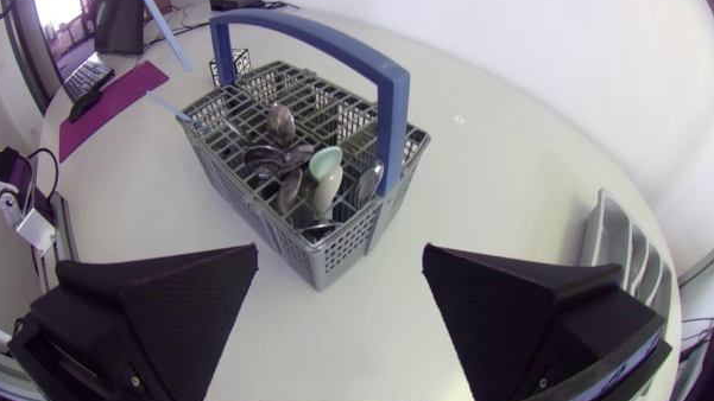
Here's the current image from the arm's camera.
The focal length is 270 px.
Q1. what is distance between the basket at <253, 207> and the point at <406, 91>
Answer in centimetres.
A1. Around 12.6 cm, point to point.

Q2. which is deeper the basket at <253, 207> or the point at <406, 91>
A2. That's the basket at <253, 207>.

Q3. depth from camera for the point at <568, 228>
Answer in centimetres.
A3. Approximately 32.8 cm.

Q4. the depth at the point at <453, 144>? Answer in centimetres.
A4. That's 40.5 cm.

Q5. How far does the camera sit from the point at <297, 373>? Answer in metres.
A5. Depth: 0.214 m.

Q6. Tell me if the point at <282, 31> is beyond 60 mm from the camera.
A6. Yes

